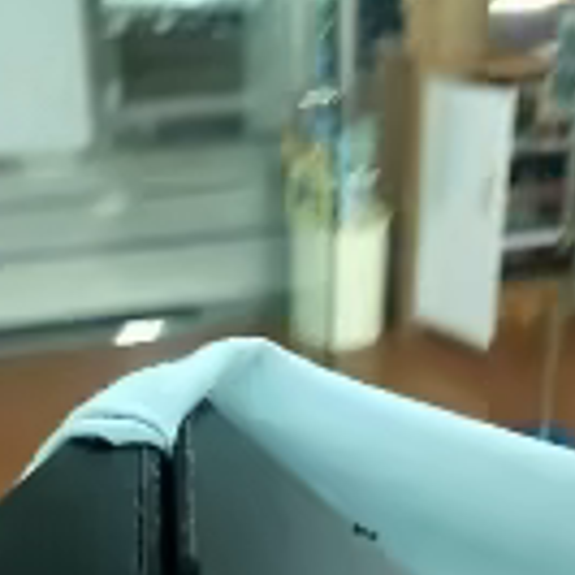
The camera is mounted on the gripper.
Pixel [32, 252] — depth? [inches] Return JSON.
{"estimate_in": 86.8}
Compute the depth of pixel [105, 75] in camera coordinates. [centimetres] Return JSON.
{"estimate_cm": 212.6}
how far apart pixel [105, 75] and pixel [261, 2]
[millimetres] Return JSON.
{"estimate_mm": 362}
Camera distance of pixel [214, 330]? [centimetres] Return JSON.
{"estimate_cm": 232.2}
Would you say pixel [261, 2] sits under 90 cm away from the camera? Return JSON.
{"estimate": false}
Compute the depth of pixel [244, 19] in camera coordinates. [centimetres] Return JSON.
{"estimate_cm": 218.0}
